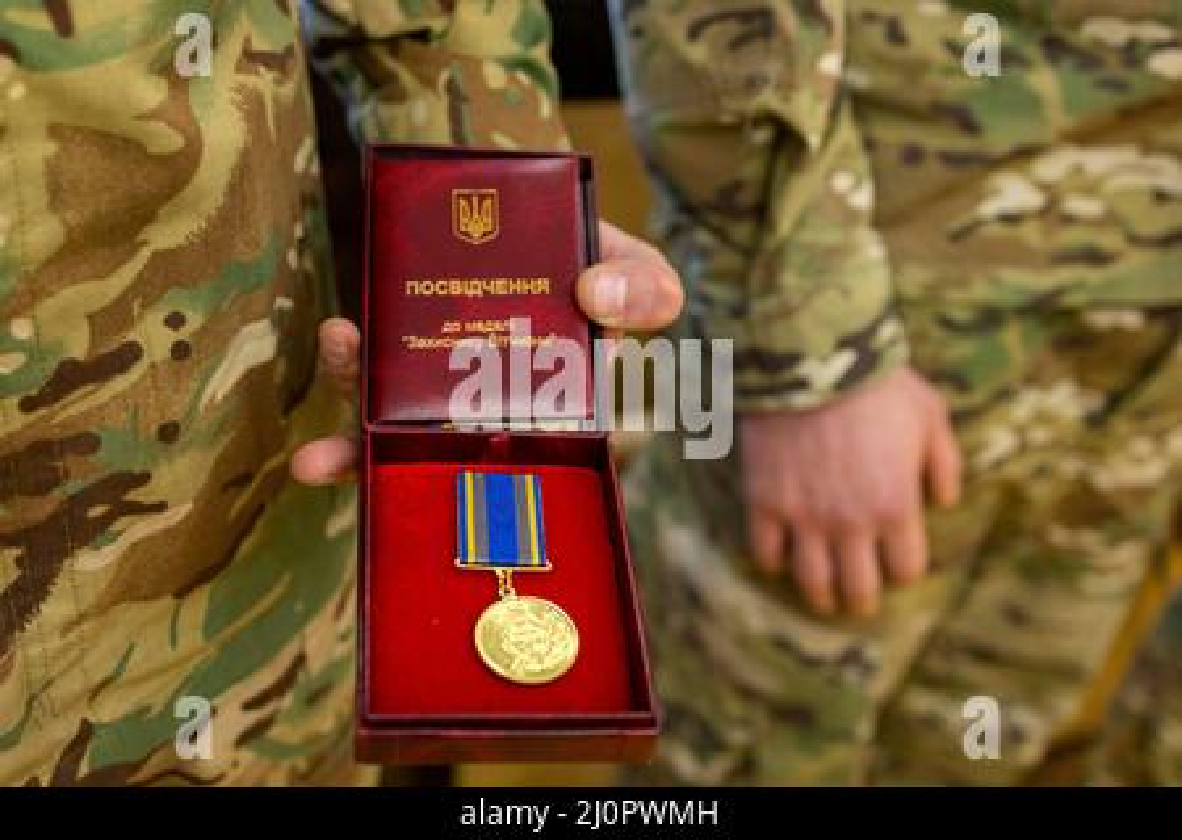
please estimate depth for the round gold medal at (526,639)
Answer:
About 63.1 centimeters from the camera.
I want to know how far the red velvet presentation box at (413,463) is from the camera.
Answer:
70.4 centimeters, roughly.
Tell me the actual length of the red velvet presentation box at (413,463).
Answer:
I'd say 20.1 centimeters.
Tell me the distance from the viewpoint to the blue and yellow ribbon at (500,521).
Answer:
It's 67.4 centimeters away.
How wide do my fingers need to spread to hold the red velvet presentation box at (413,463)?
Answer:
8.2 centimeters wide.
